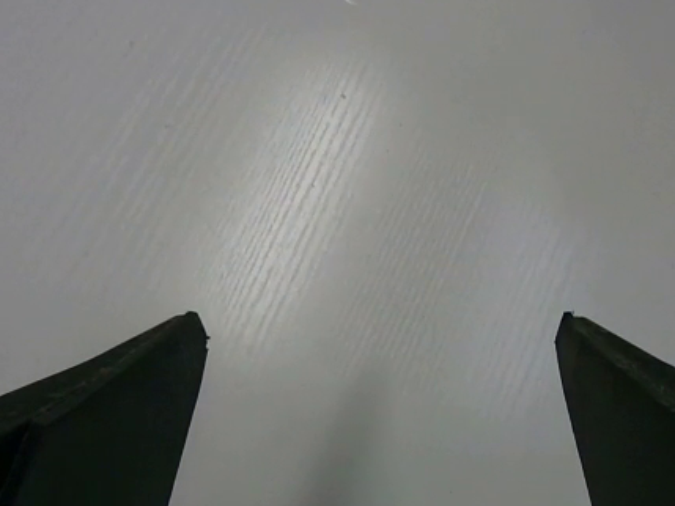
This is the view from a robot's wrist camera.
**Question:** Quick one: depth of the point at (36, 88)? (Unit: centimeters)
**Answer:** It's about 25.5 centimeters away.

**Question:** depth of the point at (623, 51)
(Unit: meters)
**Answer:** About 0.328 meters.

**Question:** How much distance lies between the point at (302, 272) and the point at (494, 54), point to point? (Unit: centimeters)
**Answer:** I get 15.0 centimeters.

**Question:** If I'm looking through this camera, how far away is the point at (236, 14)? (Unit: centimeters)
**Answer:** I'd say 27.9 centimeters.

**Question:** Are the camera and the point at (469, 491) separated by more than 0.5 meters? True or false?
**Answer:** false

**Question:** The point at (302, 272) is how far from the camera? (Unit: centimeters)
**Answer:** That's 26.7 centimeters.

